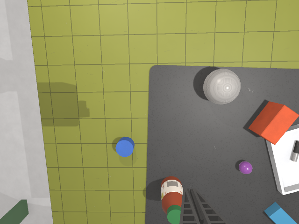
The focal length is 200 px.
the block located at (273, 121) range from camera: 36.9 cm
distance from camera to the battery located at (295, 151): 41.9 cm
Euclidean the bottle located at (172, 198)–the point at (102, 212): 20.0 cm
Distance (the cylinder located at (125, 146), the block located at (273, 121)): 28.9 cm
depth to the bottle located at (172, 198): 37.6 cm
